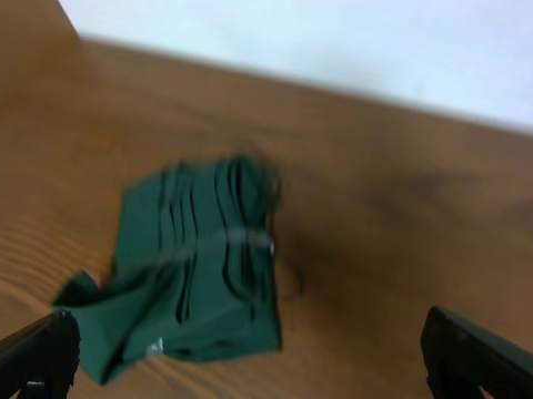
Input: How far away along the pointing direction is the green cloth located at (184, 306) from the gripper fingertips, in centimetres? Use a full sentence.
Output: In the gripper's forward direction, the gap from the tips to the green cloth located at (184, 306) measures 13.6 cm.
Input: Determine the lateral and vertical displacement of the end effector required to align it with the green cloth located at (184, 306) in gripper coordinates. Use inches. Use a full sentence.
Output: The sideways and vertical offset from the gripper's axis to the green cloth located at (184, 306) is 1.7 in left and 4.6 in down.
